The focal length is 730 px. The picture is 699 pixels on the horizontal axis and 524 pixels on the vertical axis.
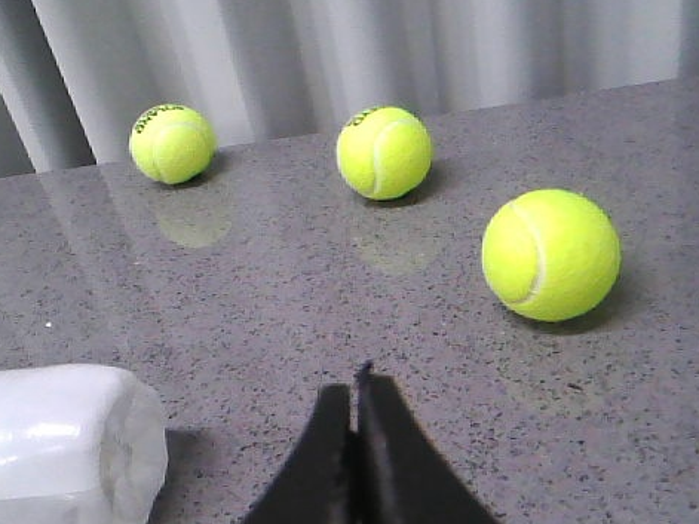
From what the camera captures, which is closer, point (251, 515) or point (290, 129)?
point (251, 515)

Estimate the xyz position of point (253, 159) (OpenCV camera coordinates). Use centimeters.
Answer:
(-8.5, -9.0, 63.9)

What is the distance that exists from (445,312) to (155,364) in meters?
0.166

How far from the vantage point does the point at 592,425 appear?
319 mm

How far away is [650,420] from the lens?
315 mm

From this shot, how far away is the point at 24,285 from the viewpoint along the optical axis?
523 mm

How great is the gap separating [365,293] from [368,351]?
5.3 centimetres

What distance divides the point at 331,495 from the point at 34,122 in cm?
71.0

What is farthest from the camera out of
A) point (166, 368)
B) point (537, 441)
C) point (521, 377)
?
point (166, 368)

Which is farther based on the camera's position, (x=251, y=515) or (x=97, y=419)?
(x=97, y=419)

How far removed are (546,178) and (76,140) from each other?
1.546ft

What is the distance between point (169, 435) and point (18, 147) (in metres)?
0.508

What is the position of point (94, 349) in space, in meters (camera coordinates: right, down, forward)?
(-0.152, 0.052, 0.438)

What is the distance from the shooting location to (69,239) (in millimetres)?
573

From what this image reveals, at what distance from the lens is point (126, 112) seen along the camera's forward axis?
2.304ft

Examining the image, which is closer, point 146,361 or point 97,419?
point 97,419

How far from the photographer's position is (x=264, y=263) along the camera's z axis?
485 millimetres

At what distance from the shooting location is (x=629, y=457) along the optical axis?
0.301m

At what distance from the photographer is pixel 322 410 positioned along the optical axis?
0.102 metres

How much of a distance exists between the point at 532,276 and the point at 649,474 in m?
0.100

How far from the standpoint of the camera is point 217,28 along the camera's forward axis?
24.89 inches

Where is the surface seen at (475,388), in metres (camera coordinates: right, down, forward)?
(0.060, 0.060, 0.350)

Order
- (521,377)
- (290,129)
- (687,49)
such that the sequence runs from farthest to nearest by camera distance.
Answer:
(290,129) > (687,49) > (521,377)
